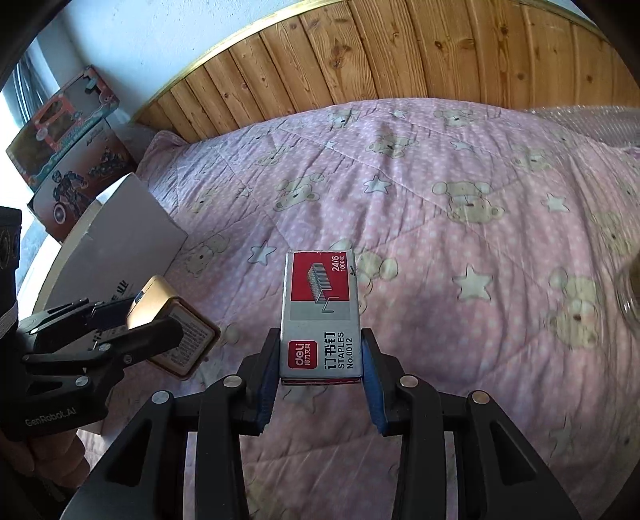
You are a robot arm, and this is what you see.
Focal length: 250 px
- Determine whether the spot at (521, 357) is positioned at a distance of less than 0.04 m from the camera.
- No.
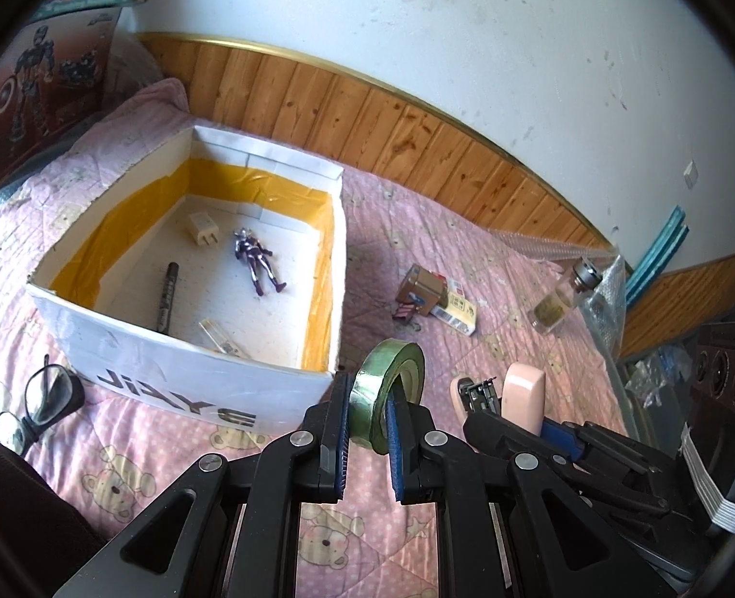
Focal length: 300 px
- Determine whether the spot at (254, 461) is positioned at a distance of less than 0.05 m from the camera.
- No.
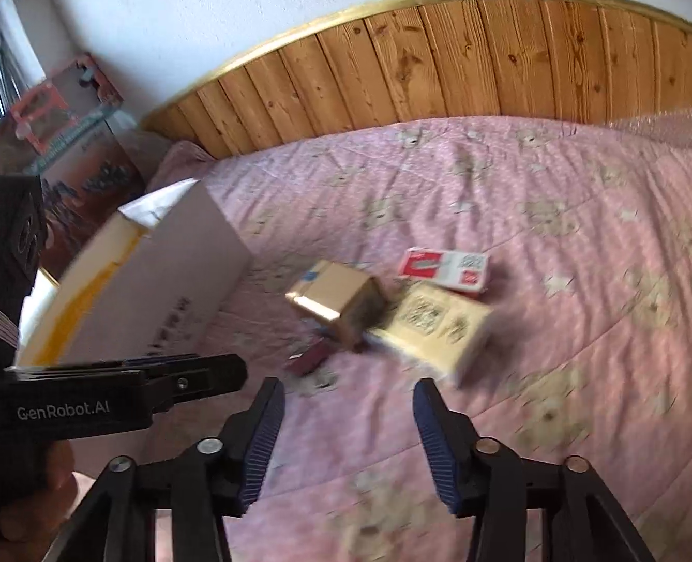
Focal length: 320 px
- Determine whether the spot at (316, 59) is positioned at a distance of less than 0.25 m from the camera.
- No.
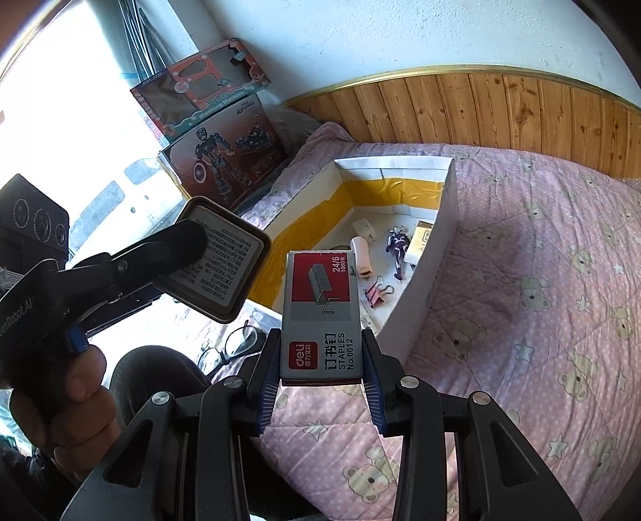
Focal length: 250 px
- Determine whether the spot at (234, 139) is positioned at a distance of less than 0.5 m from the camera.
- No.
